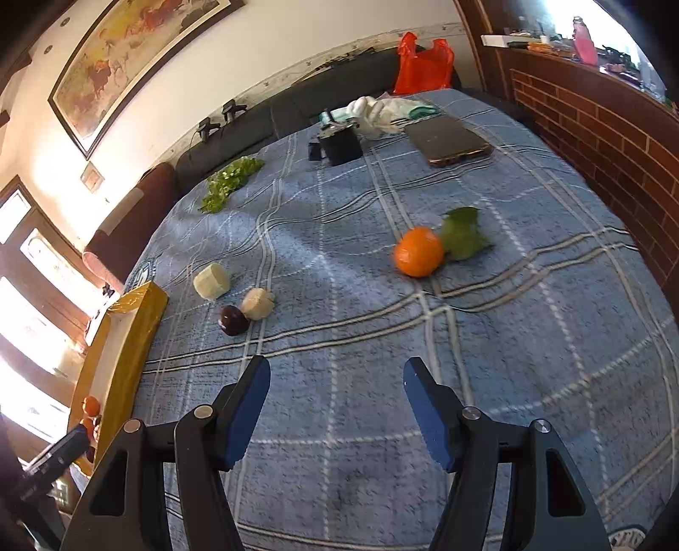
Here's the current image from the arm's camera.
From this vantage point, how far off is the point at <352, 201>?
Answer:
about 0.279m
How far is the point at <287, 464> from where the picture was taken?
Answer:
about 0.140m
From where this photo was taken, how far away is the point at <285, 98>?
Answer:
about 1.142m
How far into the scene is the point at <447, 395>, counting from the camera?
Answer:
about 0.078m
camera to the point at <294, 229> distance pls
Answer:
about 0.268m
